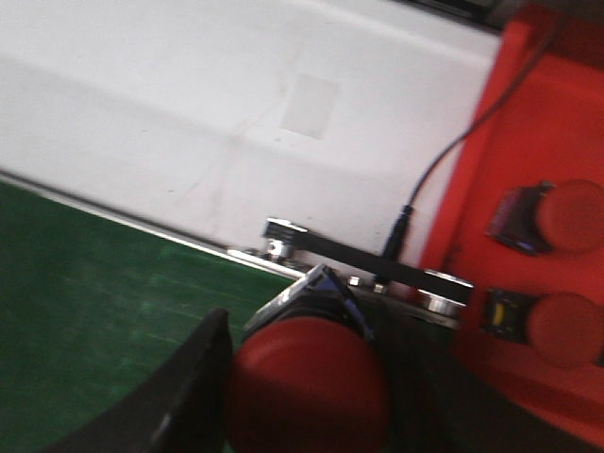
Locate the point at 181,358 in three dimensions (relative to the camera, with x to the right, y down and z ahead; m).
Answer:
(-0.022, 0.027, 0.089)

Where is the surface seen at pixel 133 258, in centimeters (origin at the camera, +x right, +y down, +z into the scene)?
(-8.6, 2.2, 24.3)

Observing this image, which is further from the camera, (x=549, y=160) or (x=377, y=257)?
(x=549, y=160)

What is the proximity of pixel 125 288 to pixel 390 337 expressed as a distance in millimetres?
180

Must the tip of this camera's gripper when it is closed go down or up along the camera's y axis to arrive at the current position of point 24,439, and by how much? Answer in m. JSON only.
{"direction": "down", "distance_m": 0.082}

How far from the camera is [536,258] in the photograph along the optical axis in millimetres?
304

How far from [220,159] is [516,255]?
0.676 ft

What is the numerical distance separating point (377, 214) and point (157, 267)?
14.7 centimetres

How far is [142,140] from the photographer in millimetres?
319

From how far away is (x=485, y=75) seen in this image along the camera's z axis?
317 millimetres

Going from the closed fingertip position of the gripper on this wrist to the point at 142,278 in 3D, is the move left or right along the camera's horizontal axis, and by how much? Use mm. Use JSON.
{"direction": "left", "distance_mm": 84}

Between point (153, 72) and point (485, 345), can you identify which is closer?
point (485, 345)

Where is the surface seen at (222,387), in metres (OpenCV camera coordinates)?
(-0.016, 0.036, 0.098)

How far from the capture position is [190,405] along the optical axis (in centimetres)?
7.7

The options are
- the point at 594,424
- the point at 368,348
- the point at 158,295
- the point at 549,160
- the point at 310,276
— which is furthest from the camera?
the point at 549,160

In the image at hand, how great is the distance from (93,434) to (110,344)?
0.627 ft

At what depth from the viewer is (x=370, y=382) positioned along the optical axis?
8.9 cm

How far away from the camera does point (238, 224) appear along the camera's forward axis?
31.4 centimetres

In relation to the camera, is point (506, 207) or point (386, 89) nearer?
point (506, 207)

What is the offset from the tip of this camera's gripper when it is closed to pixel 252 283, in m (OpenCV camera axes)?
(-0.027, 0.003, 0.123)

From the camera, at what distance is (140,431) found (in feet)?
0.217

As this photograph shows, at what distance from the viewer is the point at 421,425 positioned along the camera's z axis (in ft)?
0.268

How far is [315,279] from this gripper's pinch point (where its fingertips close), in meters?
0.018

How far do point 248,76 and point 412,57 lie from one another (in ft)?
0.372

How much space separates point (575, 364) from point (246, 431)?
0.674 ft

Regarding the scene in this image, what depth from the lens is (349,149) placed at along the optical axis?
1.037ft

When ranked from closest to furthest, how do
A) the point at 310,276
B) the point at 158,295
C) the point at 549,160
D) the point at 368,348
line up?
the point at 368,348
the point at 310,276
the point at 158,295
the point at 549,160
